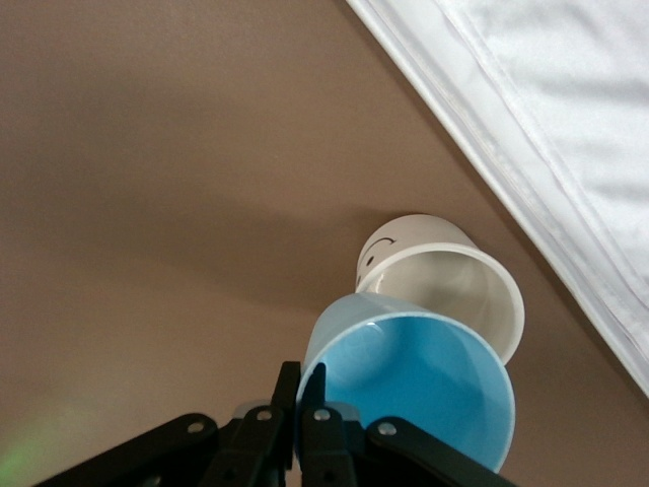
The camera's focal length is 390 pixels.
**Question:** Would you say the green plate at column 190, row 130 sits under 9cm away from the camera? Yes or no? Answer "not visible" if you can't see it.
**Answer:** not visible

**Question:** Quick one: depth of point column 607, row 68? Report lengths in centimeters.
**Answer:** approximately 24.1cm

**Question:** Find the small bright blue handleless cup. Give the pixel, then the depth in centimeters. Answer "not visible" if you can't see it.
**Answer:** column 412, row 386, 20.3cm

